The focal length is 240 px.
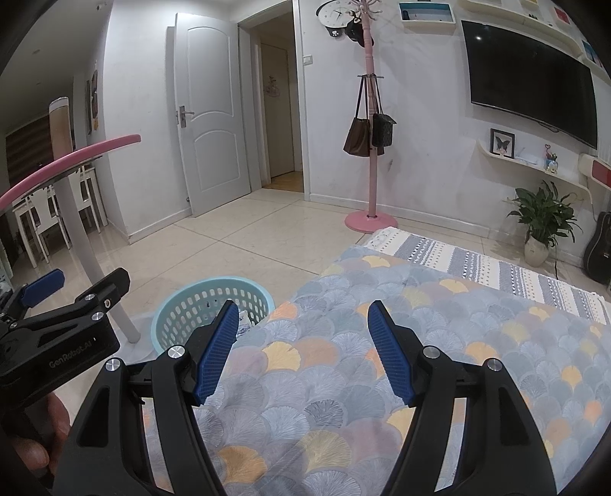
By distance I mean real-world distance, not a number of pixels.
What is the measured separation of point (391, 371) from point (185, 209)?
220.5 centimetres

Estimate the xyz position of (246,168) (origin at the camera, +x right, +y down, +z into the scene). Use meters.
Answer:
(-0.631, -0.850, 2.341)

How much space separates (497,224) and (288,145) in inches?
112.31

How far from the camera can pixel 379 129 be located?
1217 mm

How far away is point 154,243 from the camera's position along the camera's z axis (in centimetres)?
152.4

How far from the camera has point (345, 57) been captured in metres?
1.29

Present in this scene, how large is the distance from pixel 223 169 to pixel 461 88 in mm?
2117

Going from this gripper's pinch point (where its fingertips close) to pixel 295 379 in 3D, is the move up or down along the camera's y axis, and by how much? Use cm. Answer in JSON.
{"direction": "down", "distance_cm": 11.2}

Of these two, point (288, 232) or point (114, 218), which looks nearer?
point (288, 232)

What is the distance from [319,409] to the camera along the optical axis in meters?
0.20

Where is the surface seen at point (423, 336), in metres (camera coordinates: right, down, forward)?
(0.160, 0.119, 0.275)

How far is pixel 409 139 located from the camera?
1372 mm

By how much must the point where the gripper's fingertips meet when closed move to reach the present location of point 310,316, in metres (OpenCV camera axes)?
(0.005, 0.061, 0.199)

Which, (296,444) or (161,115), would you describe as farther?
(161,115)

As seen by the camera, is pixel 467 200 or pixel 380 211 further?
pixel 380 211

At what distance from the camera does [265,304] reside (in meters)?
0.48

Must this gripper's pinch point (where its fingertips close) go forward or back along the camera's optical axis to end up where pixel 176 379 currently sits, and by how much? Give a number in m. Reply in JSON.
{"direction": "back", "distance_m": 0.071}

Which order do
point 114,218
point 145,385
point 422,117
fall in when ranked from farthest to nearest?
point 114,218 > point 422,117 > point 145,385

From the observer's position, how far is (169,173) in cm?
169.9

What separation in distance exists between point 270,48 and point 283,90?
68.6 centimetres

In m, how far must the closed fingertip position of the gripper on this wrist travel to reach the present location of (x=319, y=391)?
0.15

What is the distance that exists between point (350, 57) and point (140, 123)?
1674 millimetres

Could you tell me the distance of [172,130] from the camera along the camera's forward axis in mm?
1576

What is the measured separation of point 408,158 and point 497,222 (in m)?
0.78

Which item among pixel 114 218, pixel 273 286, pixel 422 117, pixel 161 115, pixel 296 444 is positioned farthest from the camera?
pixel 114 218

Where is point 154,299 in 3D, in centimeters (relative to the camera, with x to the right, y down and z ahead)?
(-74.3, 24.8, 96.2)

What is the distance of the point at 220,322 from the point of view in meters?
0.09
